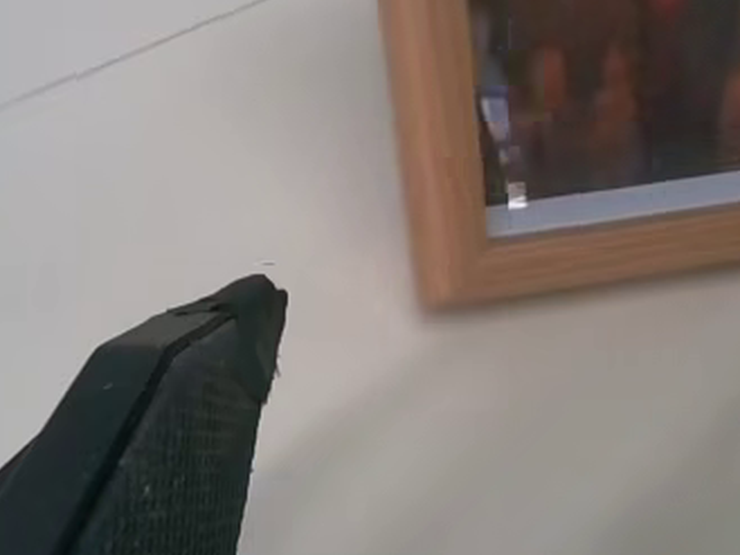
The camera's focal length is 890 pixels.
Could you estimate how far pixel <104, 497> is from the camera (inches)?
2.6
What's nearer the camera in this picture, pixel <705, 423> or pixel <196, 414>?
pixel <196, 414>
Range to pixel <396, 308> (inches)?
7.8
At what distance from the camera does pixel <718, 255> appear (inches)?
7.1
